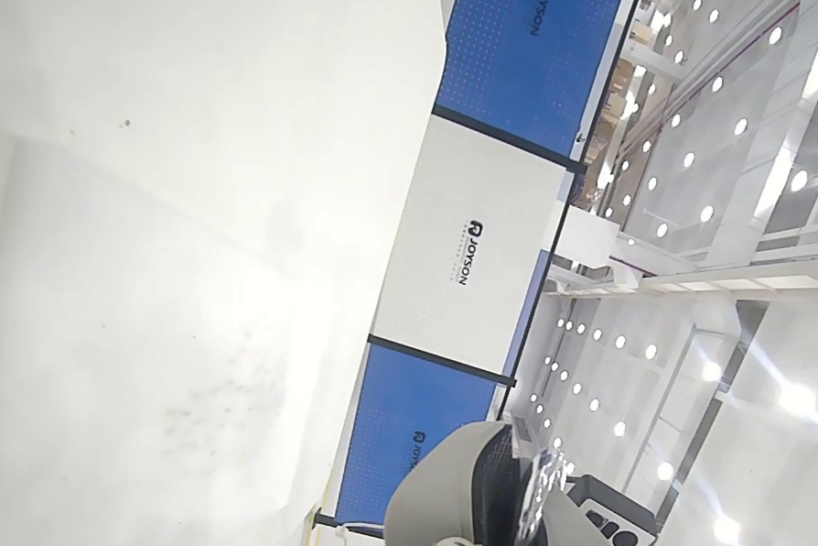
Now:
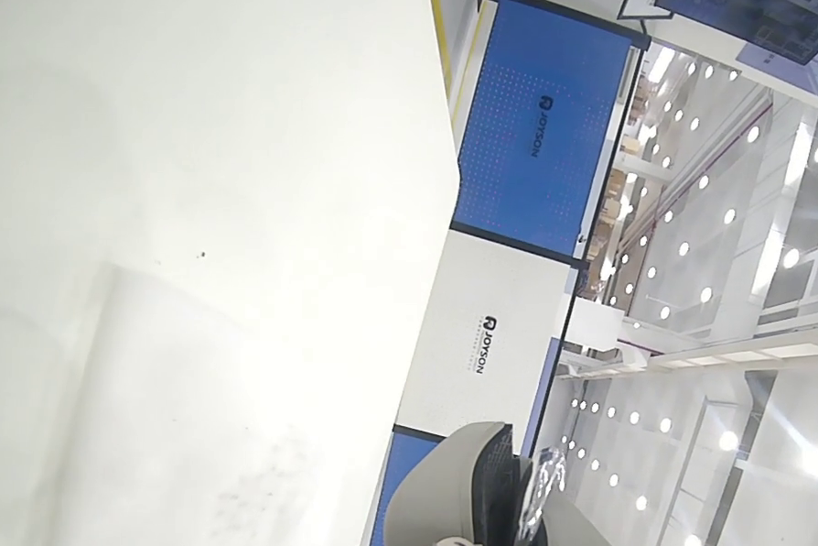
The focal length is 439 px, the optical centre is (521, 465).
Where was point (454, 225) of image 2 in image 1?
[437, 110]
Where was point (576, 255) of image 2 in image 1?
[573, 156]
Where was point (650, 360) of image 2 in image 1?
[641, 281]
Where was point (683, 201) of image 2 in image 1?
[693, 104]
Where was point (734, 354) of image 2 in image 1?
[728, 281]
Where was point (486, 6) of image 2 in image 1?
out of view
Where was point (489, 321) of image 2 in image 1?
[474, 226]
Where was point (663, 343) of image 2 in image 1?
[657, 264]
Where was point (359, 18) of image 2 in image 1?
out of view
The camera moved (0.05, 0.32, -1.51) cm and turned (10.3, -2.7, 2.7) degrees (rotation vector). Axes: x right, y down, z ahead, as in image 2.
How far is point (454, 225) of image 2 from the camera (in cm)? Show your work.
In image 1: (437, 110)
Lens distortion: too large to triangulate
Depth by eye ≈ 281.2 cm
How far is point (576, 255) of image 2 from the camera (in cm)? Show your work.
In image 1: (573, 156)
Lens distortion: too large to triangulate
Depth by eye ≈ 287.2 cm
